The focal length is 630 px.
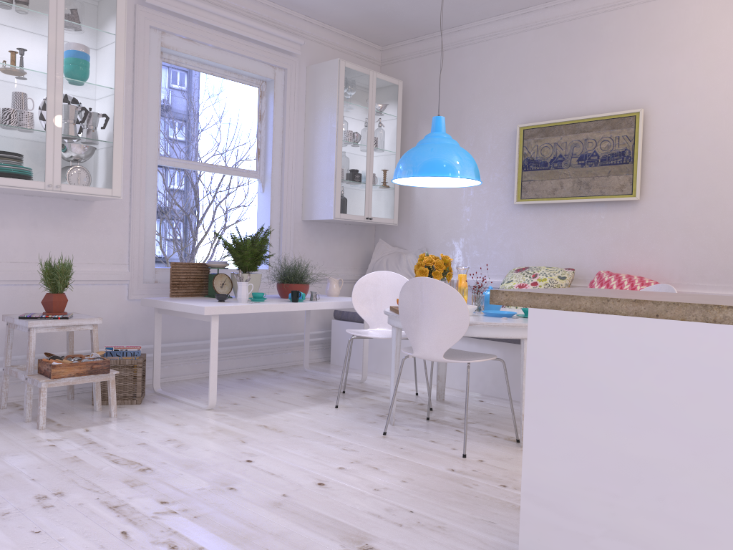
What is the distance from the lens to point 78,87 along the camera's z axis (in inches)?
144

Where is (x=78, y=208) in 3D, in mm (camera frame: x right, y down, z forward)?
(-1847, -424, 4068)

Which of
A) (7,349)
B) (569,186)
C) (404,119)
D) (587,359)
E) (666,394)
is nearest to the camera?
(666,394)

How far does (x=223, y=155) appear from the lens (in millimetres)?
5030

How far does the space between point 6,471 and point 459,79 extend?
445 centimetres

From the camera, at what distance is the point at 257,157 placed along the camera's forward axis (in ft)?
17.3

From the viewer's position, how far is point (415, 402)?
162 inches

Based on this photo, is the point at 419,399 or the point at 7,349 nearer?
the point at 7,349

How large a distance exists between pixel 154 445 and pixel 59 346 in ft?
4.62

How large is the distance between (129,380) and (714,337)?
325cm

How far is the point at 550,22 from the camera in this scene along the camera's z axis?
4.91 metres

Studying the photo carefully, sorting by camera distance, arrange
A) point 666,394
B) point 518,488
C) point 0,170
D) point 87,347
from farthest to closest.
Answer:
point 87,347
point 0,170
point 518,488
point 666,394

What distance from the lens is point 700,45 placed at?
4198mm

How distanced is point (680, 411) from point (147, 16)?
4.17 meters

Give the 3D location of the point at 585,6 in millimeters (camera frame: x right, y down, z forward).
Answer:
(1626, -1999, 4721)

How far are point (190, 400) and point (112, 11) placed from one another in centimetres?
239

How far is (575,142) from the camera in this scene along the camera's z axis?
4.71 m

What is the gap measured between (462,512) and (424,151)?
2.14m

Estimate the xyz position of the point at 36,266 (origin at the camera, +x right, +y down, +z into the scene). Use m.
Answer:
(-2.03, -0.05, 3.89)

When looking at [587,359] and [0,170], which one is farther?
[0,170]

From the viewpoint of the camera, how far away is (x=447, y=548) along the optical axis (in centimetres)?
205

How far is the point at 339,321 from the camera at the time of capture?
17.8ft

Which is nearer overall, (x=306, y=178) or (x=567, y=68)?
(x=567, y=68)
